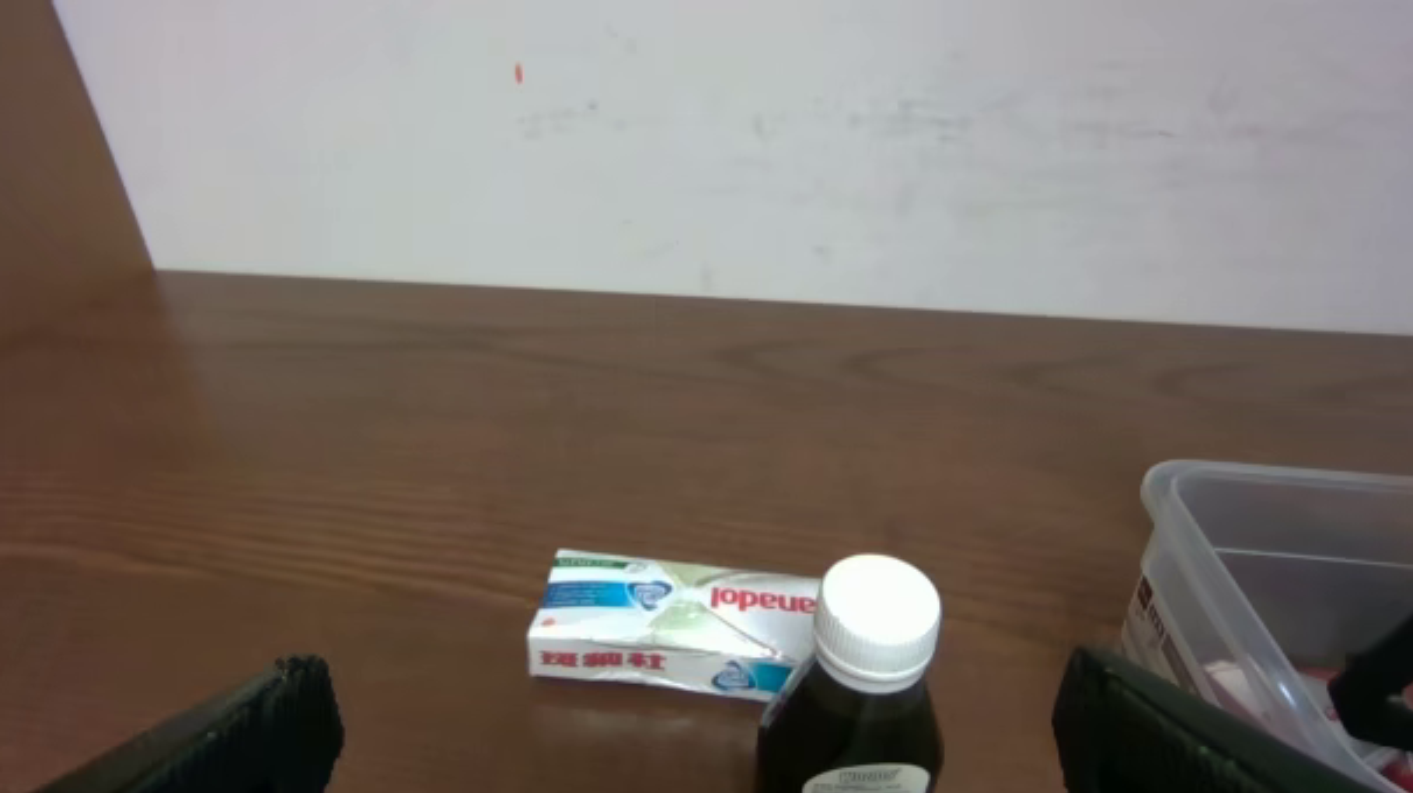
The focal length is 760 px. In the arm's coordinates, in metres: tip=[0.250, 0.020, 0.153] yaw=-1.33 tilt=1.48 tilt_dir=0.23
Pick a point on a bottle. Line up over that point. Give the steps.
Bottle: at (847, 735)
Spot straight below the gripper: below the image
Offset right in the image: about 0.046 m
Offset up in the image: about 0.059 m
Image right, in the arm's axes = (cos(yaw), sin(yaw)) = (cos(-1.33), sin(-1.33)) = (0.238, -0.971)
Image up, in the arm's axes = (-sin(yaw), cos(yaw)) = (0.971, 0.238)
Move = offset right * image right + offset up * image up = 0.046 * (0.238, -0.971) + 0.059 * (0.971, 0.238) = (0.068, -0.031) m
New position = tip + move = (0.250, 0.020) + (0.068, -0.031) = (0.318, -0.011) m
Distance to move = sqrt(0.068^2 + (-0.031)^2) = 0.075 m
Lined up already (within 0.02 m)? 0.075 >= 0.02, so no
